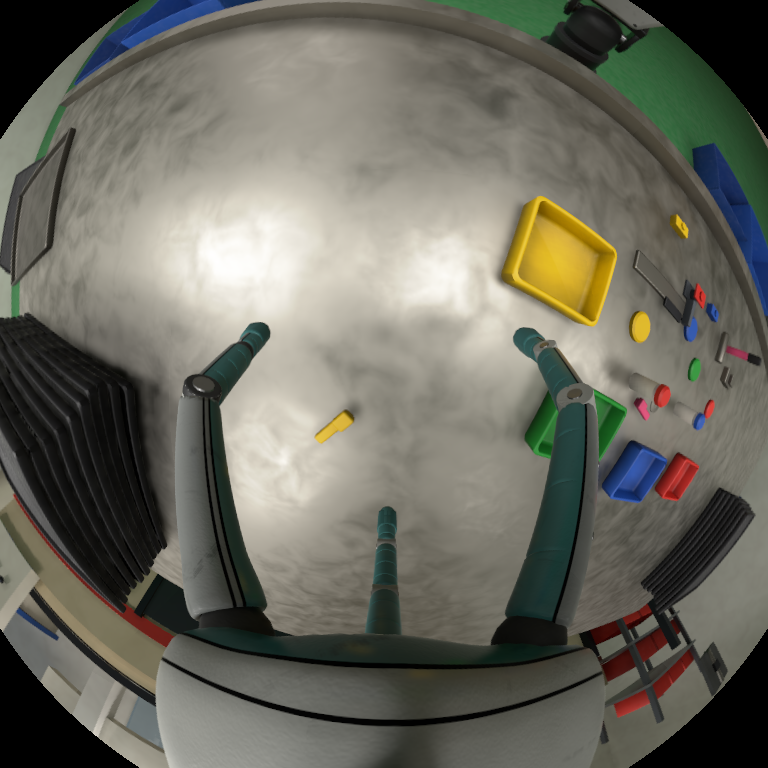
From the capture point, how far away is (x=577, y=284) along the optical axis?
24.6 centimetres

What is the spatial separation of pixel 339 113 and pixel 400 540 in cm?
57.9

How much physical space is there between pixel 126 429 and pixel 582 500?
582 mm

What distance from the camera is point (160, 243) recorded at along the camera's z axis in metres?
0.241

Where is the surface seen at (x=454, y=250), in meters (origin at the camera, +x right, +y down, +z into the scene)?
(0.071, -0.134, 0.247)

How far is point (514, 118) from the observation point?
7.24 inches

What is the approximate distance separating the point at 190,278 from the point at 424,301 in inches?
11.04

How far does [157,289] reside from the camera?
262 millimetres

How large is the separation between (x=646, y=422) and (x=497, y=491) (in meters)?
0.294

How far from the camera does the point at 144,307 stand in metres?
0.270

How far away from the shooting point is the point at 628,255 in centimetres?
22.8

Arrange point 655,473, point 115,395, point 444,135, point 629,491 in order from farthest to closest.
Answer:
point 629,491 > point 655,473 > point 115,395 > point 444,135

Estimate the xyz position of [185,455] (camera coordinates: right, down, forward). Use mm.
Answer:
(-50, 18, 55)

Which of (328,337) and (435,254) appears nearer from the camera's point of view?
(435,254)

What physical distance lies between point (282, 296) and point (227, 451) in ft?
0.758

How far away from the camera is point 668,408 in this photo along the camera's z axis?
0.970 feet

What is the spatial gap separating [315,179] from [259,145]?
0.094m

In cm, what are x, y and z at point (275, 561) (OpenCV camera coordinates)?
(-20.9, 34.2, 42.3)

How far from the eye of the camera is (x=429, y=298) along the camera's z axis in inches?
10.43

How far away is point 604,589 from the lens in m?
0.513

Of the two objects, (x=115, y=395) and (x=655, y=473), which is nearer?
(x=115, y=395)

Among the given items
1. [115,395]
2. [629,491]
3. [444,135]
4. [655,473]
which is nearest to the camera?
[444,135]

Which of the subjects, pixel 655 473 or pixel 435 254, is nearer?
pixel 435 254
